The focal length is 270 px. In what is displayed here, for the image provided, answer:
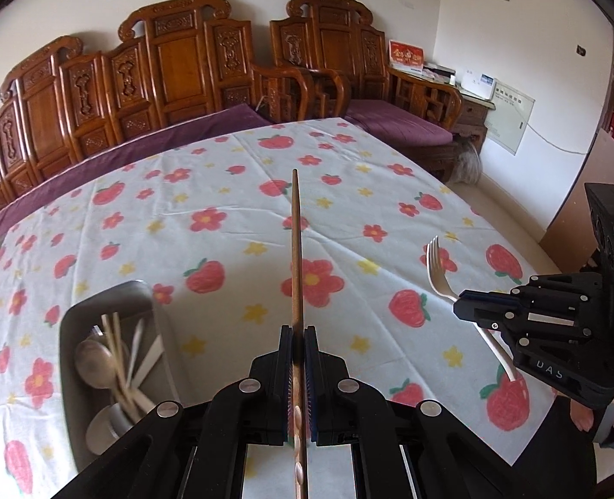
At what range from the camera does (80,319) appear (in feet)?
0.644

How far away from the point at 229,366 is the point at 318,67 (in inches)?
55.80

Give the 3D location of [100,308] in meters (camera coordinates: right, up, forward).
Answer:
(-0.217, -0.058, 0.211)

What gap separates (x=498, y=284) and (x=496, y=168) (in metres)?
1.580

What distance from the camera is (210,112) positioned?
1.055 meters

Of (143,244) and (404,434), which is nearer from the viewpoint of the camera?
(404,434)

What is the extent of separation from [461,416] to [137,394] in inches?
12.23

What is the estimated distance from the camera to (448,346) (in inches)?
9.75

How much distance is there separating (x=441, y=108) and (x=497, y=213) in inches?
29.45

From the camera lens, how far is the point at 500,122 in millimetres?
1207

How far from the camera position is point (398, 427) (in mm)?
61

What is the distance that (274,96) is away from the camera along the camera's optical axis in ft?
2.935

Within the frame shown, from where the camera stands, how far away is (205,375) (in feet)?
0.709

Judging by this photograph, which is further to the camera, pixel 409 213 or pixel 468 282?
pixel 409 213

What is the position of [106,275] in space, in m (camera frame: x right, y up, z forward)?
(-0.274, -0.031, 0.287)

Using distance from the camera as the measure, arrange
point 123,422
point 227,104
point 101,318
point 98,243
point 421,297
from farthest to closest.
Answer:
1. point 227,104
2. point 98,243
3. point 421,297
4. point 101,318
5. point 123,422

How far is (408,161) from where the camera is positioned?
21.29 inches

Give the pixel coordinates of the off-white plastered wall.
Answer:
(97, 9)
